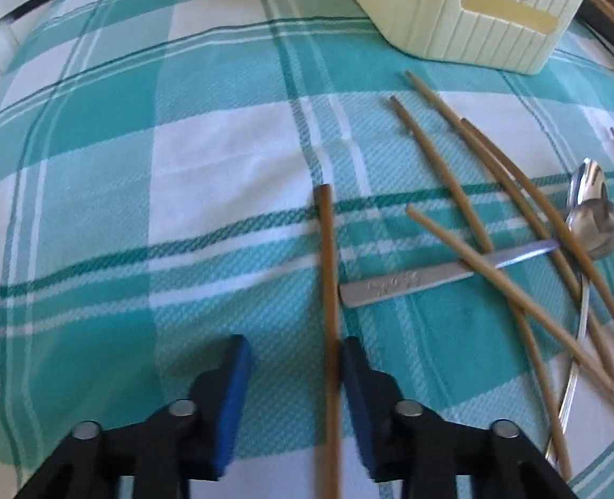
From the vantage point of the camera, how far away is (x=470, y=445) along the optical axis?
0.216ft

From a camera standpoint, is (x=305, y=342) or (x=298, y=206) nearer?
(x=305, y=342)

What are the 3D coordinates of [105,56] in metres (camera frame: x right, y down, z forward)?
(-0.156, -0.155, 0.190)

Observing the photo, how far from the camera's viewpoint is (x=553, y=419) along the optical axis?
110 mm

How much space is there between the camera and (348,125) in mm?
164

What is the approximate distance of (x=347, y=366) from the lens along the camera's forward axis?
105 millimetres

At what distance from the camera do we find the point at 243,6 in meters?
0.21

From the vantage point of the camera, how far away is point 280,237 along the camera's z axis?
0.453ft

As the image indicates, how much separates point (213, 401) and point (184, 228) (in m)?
0.08

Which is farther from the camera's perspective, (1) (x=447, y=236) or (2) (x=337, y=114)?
(2) (x=337, y=114)

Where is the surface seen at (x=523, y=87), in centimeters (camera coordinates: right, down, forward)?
(17.7, -13.3, 20.1)

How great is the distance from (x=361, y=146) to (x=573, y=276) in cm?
13.8

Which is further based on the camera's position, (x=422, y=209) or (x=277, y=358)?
(x=422, y=209)

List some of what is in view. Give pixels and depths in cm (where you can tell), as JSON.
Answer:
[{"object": "worktop", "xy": [83, 177], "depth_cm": 14.6}, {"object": "holder", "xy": [465, 0]}, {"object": "chopstick", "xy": [328, 284], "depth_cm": 13.1}]

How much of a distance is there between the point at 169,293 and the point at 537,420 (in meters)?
0.18

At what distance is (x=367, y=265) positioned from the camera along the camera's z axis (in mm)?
136

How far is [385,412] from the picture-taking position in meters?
0.08

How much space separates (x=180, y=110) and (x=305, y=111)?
7.1 cm
